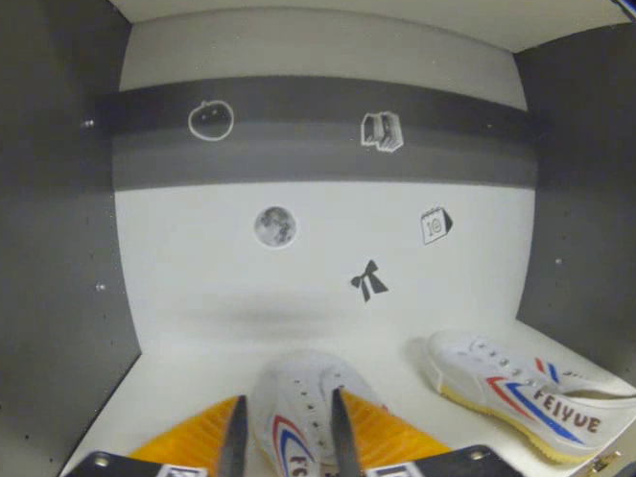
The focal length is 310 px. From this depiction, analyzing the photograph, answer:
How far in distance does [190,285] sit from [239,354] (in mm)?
114

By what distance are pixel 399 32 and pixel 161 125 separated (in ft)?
1.027

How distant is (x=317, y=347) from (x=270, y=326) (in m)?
0.068

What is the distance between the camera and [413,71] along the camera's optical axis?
30.4 cm

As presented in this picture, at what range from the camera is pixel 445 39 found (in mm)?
302

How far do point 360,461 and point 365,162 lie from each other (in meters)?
0.300

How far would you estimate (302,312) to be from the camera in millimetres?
340

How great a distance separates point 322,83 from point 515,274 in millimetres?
388

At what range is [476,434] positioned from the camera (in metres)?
0.182

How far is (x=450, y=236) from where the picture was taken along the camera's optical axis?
1.158 ft

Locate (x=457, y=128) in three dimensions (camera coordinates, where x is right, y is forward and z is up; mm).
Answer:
(174, 326, 152)

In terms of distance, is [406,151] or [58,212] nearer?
[58,212]

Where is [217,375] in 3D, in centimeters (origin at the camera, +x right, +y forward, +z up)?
(-10.6, 28.9, -17.0)

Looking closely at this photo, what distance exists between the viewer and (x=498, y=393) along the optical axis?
18.8cm

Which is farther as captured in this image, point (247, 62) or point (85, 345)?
point (247, 62)

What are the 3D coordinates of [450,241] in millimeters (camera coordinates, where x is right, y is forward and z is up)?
(164, 355, -3)

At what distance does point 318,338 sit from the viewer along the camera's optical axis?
1.152ft

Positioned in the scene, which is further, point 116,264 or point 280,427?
point 116,264

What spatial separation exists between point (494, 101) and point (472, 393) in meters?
0.392

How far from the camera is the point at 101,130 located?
8.88 inches

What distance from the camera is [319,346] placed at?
13.92 inches
